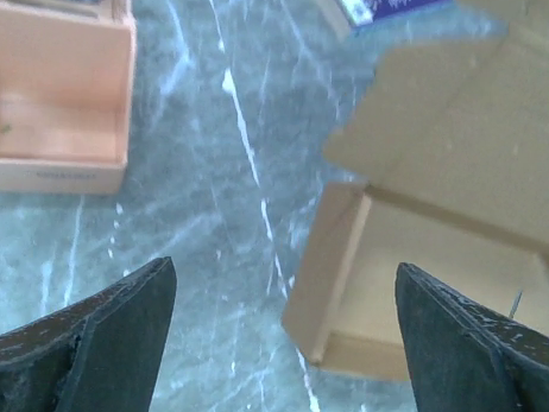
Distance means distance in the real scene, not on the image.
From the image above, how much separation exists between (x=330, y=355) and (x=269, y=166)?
157 mm

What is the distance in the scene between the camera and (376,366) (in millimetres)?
267

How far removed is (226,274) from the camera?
0.316m

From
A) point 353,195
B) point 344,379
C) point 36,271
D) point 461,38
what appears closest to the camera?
point 461,38

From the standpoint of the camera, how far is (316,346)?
0.234 metres

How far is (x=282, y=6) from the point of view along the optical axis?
1.397ft

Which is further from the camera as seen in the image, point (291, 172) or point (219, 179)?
point (291, 172)

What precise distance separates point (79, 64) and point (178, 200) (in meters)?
0.104

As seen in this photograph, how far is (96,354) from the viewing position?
3.86 inches

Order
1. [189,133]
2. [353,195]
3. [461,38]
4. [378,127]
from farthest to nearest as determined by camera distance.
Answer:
[189,133], [353,195], [378,127], [461,38]

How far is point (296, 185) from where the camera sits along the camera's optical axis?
0.363 meters

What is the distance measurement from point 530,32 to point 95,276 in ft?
0.844

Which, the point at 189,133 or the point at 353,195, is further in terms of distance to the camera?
the point at 189,133

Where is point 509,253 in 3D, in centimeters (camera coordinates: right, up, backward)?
(16.8, -3.4, -32.6)

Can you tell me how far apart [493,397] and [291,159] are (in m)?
0.297

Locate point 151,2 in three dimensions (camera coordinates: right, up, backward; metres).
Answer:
(-0.097, 0.160, -0.371)

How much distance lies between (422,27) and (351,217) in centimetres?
35.0

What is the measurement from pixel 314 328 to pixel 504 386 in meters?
0.164

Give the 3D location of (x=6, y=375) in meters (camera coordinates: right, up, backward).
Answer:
(-0.039, -0.025, -0.068)

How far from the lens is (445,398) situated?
108 millimetres

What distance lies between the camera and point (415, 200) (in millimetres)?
244

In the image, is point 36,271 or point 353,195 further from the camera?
point 36,271

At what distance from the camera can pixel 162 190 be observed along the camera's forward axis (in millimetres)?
320
